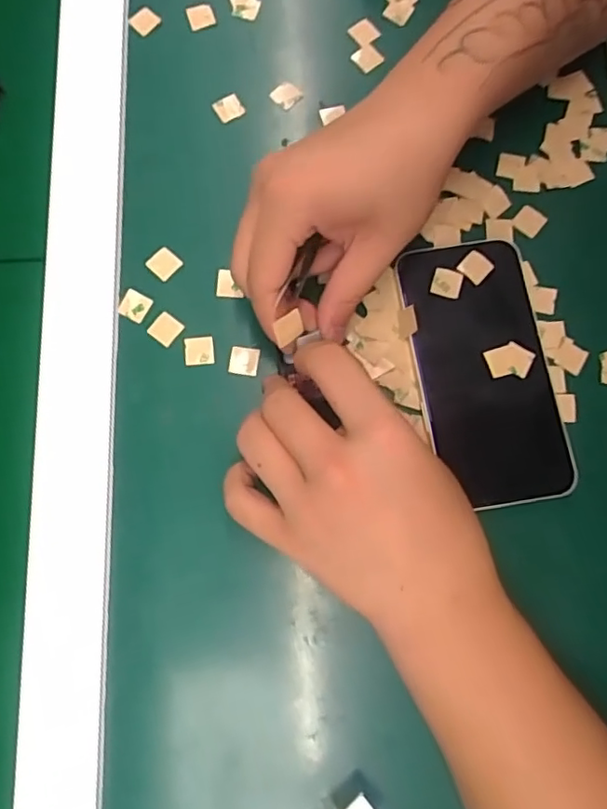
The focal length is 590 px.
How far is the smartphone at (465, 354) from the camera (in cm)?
31.6
